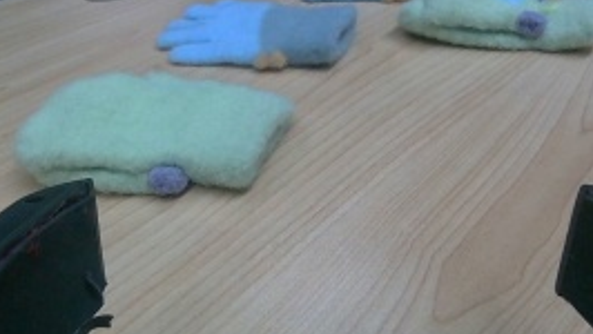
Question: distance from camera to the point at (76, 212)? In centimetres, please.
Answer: Around 7.9 cm.

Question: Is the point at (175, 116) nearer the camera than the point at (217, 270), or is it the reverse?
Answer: The nearer one is the point at (217, 270).

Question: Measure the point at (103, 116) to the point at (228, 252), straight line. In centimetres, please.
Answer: roughly 8.9 cm

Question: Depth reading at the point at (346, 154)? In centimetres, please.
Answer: Depth: 21.5 cm.

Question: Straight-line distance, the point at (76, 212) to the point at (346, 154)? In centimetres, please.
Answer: Around 14.9 cm, point to point.

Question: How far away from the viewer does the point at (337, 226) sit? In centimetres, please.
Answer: About 18.0 cm.

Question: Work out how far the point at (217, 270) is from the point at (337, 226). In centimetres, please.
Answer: My estimate is 4.7 cm.

